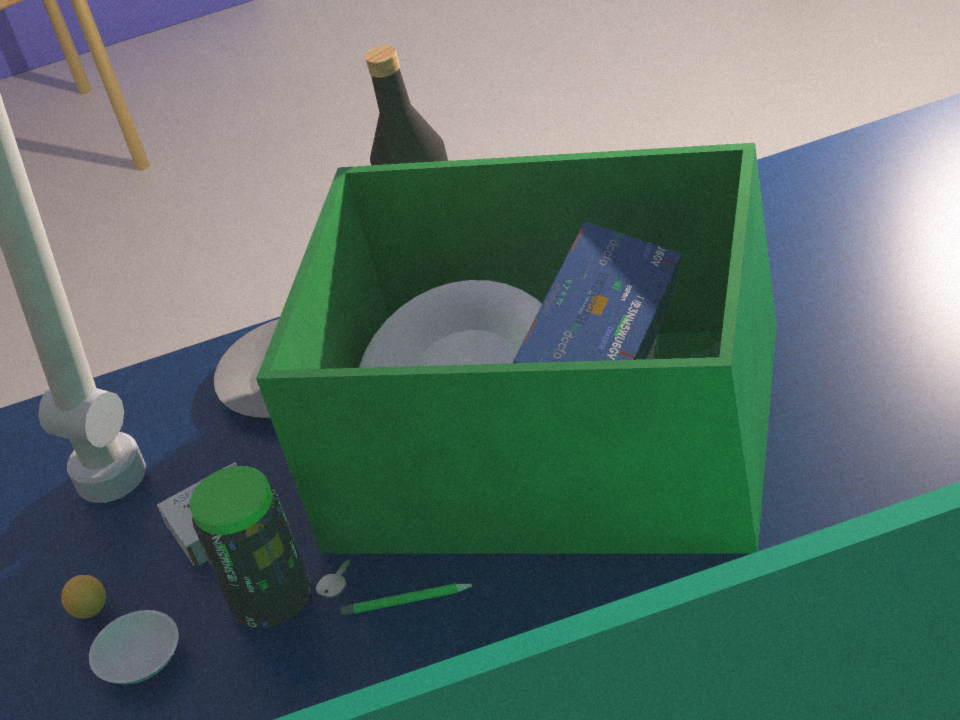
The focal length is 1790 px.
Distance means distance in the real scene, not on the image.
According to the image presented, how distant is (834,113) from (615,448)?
6.240 feet

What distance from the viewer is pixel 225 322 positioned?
10.277 ft

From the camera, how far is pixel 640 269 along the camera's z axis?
1600 mm

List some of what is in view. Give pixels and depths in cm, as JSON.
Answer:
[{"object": "bowl", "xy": [134, 647], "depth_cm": 160.3}, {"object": "pen", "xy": [403, 598], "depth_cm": 157.9}]

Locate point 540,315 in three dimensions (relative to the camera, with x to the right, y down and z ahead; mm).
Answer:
(53, -39, 1564)

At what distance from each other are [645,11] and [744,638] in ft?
8.623

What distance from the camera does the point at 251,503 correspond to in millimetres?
1516

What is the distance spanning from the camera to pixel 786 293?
179.6 centimetres

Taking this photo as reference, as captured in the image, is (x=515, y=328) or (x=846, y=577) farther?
(x=515, y=328)

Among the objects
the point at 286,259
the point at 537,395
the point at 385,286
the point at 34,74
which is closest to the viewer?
the point at 537,395

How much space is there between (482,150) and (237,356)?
1.574m

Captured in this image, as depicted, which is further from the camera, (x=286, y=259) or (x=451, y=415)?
(x=286, y=259)

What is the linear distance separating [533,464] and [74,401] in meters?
0.466

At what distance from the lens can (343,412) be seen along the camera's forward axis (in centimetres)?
151.9

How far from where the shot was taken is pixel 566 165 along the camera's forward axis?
166.4cm

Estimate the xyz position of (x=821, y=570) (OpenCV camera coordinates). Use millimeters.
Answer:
(219, 135, 1147)

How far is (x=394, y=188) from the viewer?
5.637 ft

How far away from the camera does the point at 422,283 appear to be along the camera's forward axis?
1.794 m
